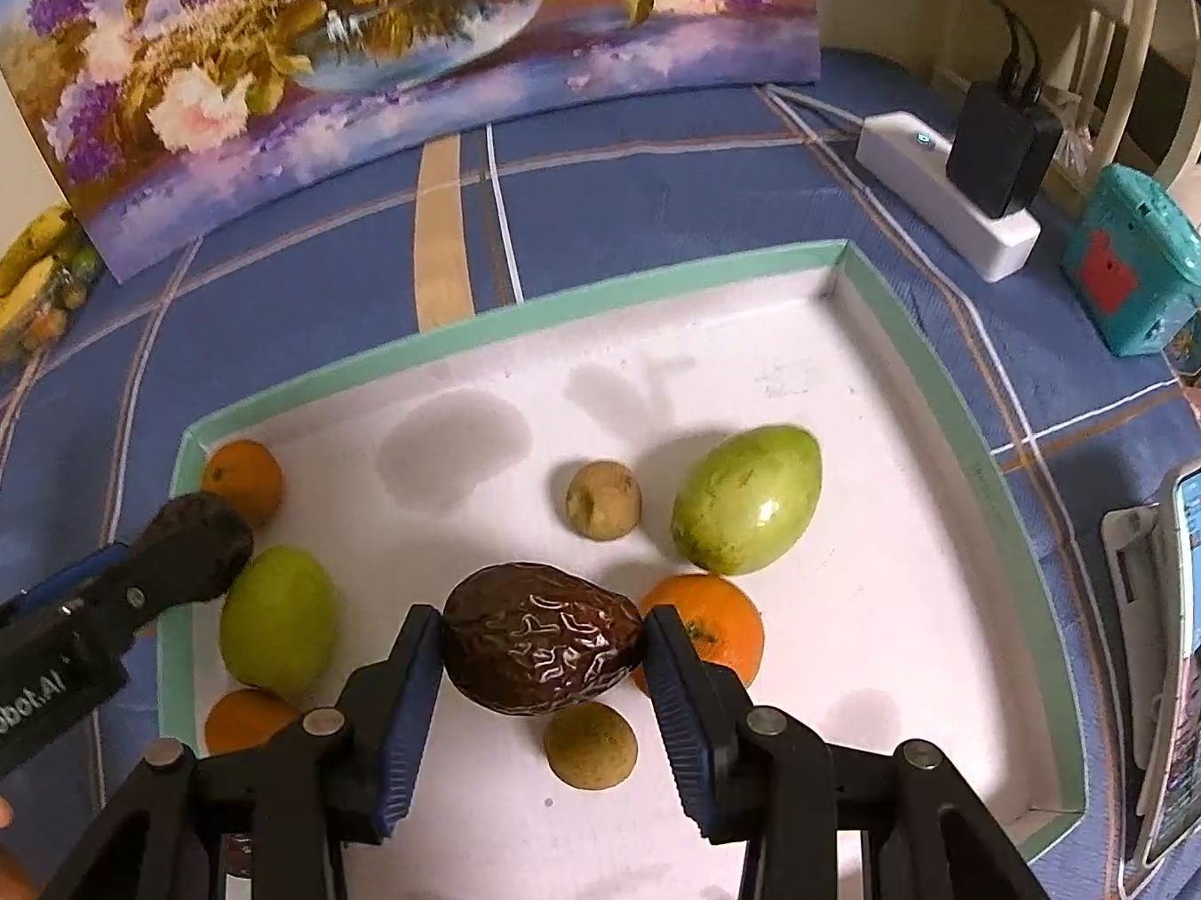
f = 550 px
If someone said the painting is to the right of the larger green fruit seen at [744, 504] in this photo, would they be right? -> no
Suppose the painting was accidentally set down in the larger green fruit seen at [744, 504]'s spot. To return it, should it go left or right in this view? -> left
